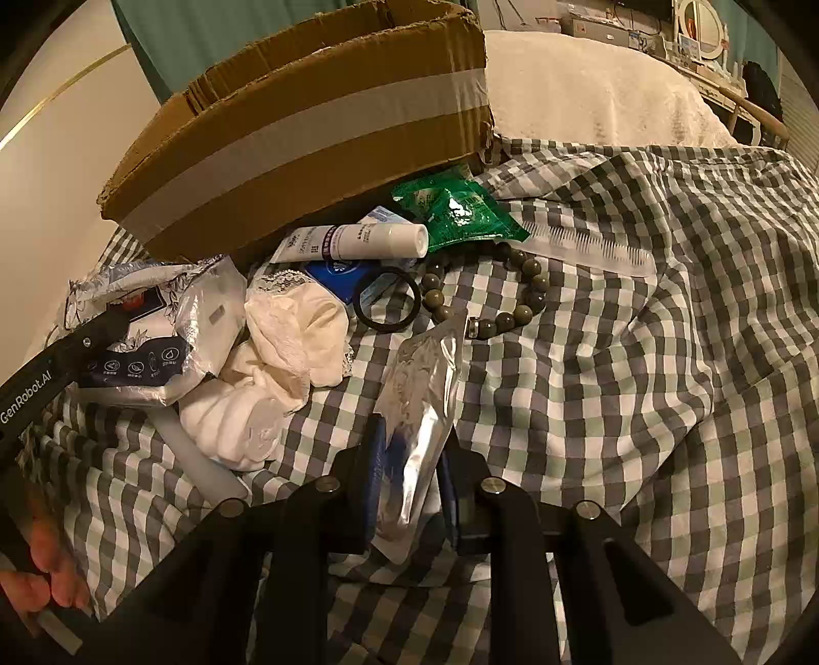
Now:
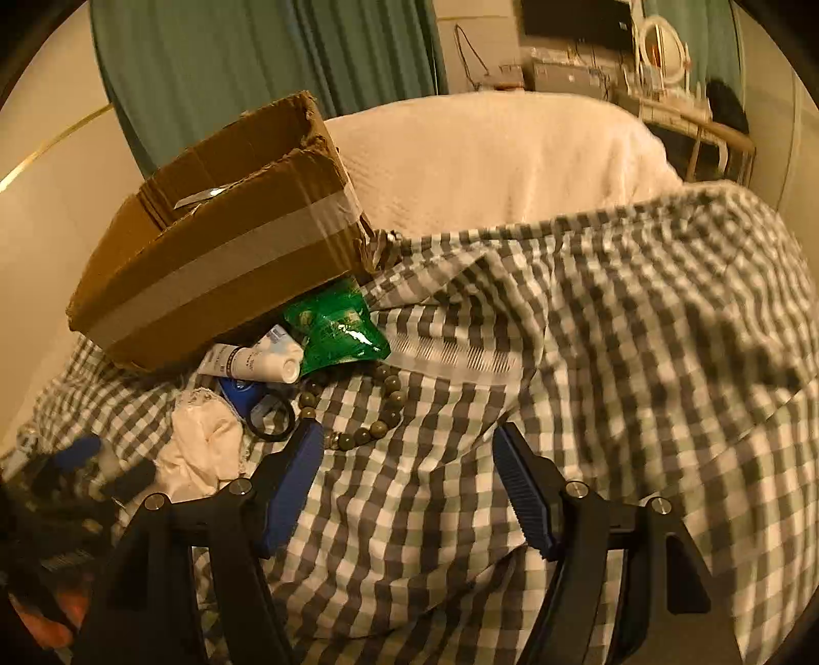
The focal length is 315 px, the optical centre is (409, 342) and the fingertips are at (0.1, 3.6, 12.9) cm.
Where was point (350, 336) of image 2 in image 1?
[481, 215]
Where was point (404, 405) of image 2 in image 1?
[547, 290]
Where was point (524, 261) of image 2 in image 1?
[650, 168]
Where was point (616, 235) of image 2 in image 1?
[706, 169]
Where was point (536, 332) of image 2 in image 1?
[666, 231]
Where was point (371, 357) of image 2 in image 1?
[506, 239]
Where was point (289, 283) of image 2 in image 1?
[409, 156]
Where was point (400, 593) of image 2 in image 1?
[595, 492]
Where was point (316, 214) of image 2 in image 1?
[457, 83]
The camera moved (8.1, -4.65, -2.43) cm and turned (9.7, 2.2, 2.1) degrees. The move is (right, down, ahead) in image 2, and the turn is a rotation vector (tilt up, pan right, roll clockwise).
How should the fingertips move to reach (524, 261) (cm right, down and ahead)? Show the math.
In image 1: (650, 168)
Lens distortion: too large to triangulate
Depth ≈ 19.2 cm
Right of the camera ≈ 7.5 cm
Down from the camera ≈ -5.3 cm
Offset = (right, down, depth) - fingertips = (7.5, -5.3, 19.2) - (0.1, 3.6, 12.9) = (7.4, -8.9, 6.3) cm
Between the fingers? no
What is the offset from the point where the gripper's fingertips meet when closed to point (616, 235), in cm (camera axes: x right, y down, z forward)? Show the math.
In image 1: (706, 169)
Lens distortion: too large to triangulate
Depth ≈ 20.4 cm
Right of the camera ≈ 16.8 cm
Down from the camera ≈ -8.7 cm
Offset = (right, down, depth) - fingertips = (16.8, -8.7, 20.4) - (0.1, 3.6, 12.9) = (16.7, -12.3, 7.5) cm
Between the fingers? no
